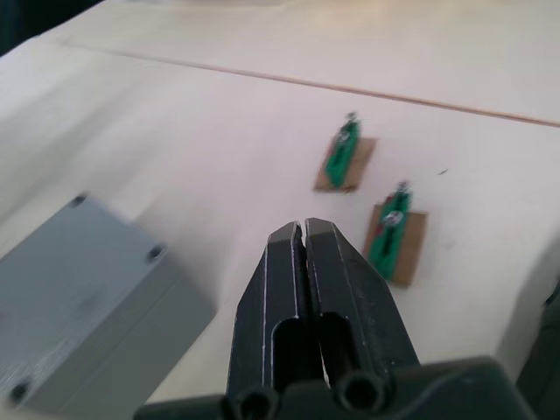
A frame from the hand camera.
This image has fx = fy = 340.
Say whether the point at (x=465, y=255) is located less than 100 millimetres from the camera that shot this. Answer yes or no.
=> no
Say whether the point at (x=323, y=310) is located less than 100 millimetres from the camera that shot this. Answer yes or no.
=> yes
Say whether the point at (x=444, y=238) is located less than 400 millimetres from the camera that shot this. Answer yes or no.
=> yes
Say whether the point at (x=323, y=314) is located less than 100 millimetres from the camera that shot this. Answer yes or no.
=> yes
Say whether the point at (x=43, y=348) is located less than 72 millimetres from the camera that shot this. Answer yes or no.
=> no
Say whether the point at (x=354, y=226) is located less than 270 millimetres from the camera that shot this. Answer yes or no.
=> yes
